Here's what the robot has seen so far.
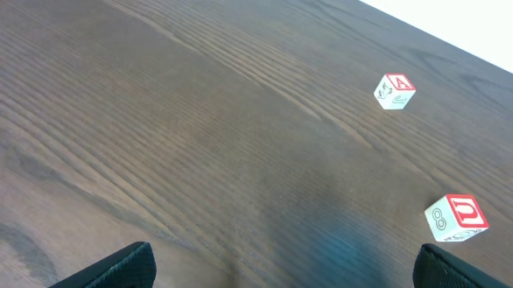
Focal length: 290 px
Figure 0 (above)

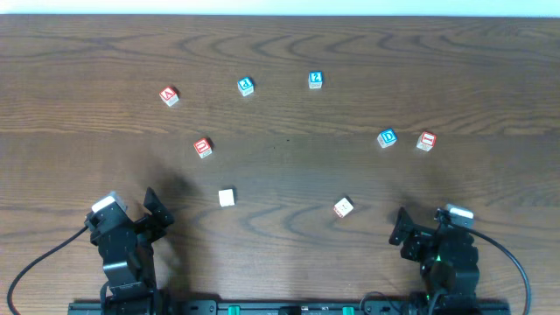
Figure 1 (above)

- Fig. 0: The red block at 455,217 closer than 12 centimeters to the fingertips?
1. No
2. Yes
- 1
